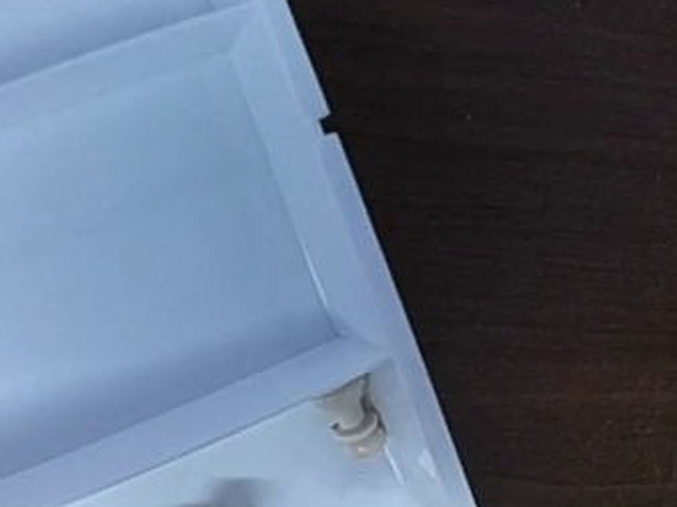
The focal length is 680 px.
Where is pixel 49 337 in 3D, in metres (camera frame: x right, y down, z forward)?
(-0.068, 0.021, 0.150)

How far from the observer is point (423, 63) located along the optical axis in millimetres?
185

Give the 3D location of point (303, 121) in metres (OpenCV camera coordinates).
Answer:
(-0.007, -0.027, 0.136)

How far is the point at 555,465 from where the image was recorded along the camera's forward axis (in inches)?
7.93

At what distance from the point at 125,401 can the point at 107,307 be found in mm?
23

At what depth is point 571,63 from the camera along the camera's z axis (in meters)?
0.202

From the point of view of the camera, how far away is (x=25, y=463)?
0.478ft

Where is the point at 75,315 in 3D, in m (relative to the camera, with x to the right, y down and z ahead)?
(-0.062, 0.015, 0.152)

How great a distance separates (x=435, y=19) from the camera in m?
0.186

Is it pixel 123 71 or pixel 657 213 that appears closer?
pixel 123 71

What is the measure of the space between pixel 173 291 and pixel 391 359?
0.054 metres

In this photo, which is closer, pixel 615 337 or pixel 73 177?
pixel 73 177

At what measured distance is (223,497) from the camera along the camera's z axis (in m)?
0.160

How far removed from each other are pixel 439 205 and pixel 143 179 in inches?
3.15

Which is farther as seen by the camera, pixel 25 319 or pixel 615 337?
pixel 615 337

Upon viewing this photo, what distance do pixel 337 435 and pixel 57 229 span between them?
0.279ft

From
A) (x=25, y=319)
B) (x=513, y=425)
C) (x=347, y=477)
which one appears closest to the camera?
(x=25, y=319)

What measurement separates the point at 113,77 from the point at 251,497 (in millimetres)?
109

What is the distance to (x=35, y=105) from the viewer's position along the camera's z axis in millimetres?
148

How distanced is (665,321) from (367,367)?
123mm

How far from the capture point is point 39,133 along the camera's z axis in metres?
0.149

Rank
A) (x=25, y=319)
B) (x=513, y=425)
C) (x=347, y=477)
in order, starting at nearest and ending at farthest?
(x=25, y=319), (x=347, y=477), (x=513, y=425)

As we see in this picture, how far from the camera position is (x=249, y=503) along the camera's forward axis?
0.163 metres
